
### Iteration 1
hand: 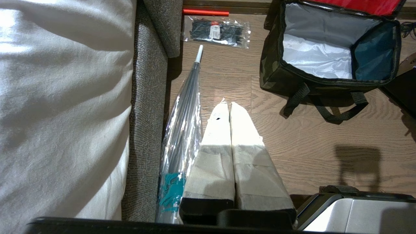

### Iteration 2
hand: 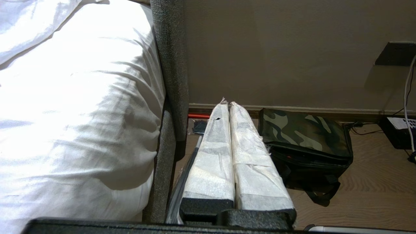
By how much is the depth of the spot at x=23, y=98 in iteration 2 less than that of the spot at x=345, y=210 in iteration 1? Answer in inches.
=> 4.5 inches
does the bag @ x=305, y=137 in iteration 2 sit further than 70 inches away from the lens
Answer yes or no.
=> No
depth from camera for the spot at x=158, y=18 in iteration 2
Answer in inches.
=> ~18.0 inches
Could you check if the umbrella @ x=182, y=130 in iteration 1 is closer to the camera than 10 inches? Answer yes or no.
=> No
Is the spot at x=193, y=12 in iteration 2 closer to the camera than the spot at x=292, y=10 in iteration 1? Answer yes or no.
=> No
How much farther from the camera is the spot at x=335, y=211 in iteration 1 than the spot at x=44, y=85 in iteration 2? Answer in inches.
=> 3.7 inches
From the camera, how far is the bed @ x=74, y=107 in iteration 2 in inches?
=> ~10.7 inches
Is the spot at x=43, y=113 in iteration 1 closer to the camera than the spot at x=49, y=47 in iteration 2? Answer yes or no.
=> Yes
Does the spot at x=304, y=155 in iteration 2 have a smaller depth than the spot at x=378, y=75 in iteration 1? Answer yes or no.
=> No
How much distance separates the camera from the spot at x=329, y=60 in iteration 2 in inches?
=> ~32.1 inches
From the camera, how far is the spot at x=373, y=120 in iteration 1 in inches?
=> ~26.3 inches
